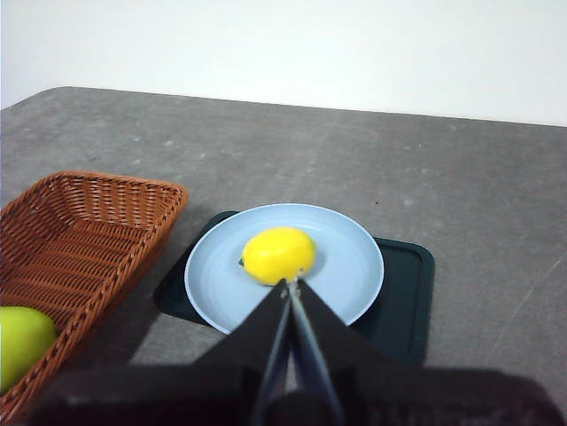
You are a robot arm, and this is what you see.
<question>which one is more distant the black tray @ x=404, y=293 or the yellow-green stemmed fruit @ x=20, y=345
Options: the black tray | the yellow-green stemmed fruit</question>
<answer>the black tray</answer>
<question>Straight-line distance, the light-blue plate @ x=355, y=256 to the yellow lemon @ x=277, y=253?
Options: 6.2 cm | 9.5 cm</question>
<answer>9.5 cm</answer>
<question>Depth check: is the brown wicker basket @ x=80, y=239 in front of the surface at x=552, y=309 from the camera's point of view?
Options: No | Yes</question>
<answer>No</answer>
<question>Does the surface at x=384, y=290 or the surface at x=38, y=63 sit farther from the camera?
Options: the surface at x=384, y=290 | the surface at x=38, y=63</question>
<answer>the surface at x=38, y=63</answer>
<question>How far is the yellow lemon @ x=277, y=253 from me, looking through this camera?
Options: 37.7 cm | 18.8 cm</question>
<answer>37.7 cm</answer>
<question>How far from the camera would you say the light-blue plate @ x=355, y=256 is?
Options: 42.5 cm | 21.3 cm | 10.7 cm | 5.3 cm</question>
<answer>42.5 cm</answer>
